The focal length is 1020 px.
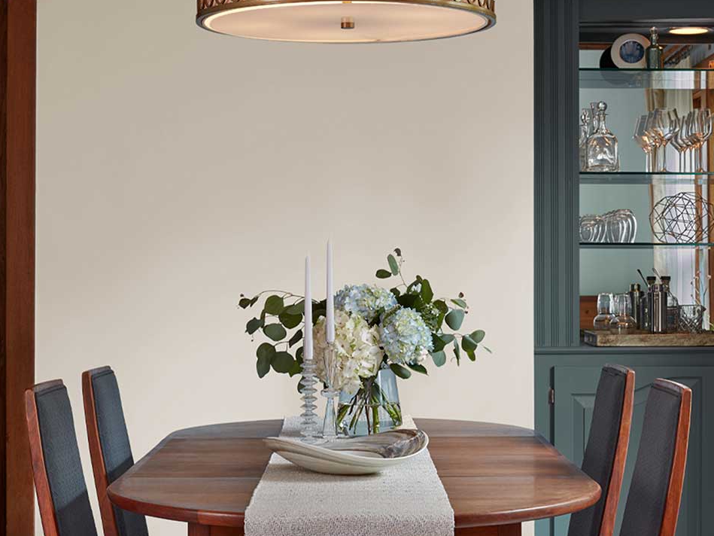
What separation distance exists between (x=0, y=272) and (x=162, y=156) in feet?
2.48

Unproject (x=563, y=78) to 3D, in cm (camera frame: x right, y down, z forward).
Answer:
(79, -72, 389)

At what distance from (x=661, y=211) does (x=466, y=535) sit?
2603 mm

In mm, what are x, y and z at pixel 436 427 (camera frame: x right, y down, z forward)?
(216, 433, 2765)

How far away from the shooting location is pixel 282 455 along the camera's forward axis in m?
2.12

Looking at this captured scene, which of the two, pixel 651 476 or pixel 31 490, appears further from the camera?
pixel 31 490

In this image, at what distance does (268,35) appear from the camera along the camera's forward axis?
2.40 metres

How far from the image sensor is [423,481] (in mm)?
2048

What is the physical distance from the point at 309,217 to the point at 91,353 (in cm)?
96

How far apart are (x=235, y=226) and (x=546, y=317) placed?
1231 mm

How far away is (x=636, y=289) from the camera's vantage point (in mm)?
4147

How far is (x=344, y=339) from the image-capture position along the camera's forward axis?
2243mm

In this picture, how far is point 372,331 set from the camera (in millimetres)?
2265

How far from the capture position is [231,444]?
2.50m

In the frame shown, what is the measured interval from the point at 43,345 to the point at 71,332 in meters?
0.12

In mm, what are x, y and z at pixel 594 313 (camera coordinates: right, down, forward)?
(975, 187, 4183)

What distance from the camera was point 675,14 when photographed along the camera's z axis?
13.0ft

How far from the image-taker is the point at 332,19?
233 centimetres

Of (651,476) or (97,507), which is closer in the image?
(651,476)

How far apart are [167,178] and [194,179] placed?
0.10m
